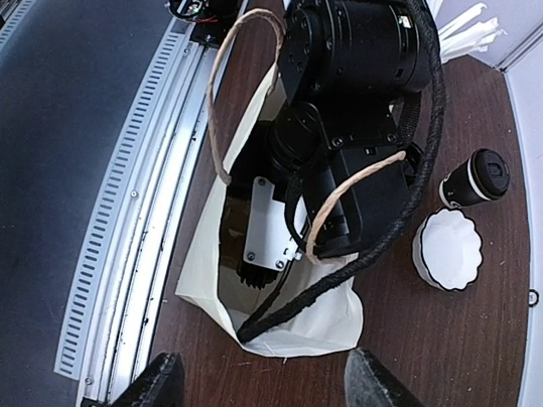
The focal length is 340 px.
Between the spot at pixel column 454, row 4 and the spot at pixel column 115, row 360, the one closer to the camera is the spot at pixel column 115, row 360.
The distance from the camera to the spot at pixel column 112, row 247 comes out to 0.437 m.
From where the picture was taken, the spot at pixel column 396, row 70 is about 0.158 m away.
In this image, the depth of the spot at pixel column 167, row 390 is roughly 0.084 m.
